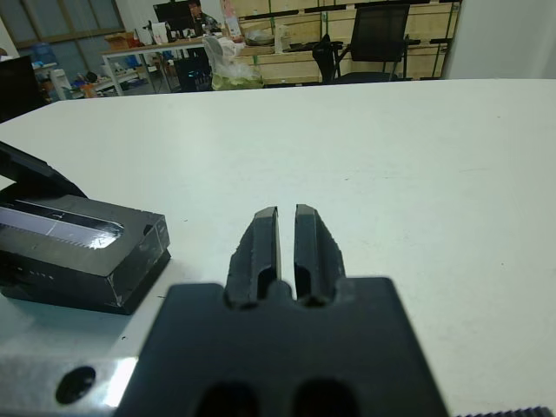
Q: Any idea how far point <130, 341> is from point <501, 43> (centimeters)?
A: 278 cm
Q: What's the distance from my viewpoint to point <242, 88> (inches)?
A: 89 in
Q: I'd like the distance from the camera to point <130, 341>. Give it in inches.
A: 5 in
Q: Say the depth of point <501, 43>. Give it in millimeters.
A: 1852 mm
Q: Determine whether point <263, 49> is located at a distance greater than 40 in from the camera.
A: yep
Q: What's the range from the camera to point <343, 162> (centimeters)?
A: 28 cm
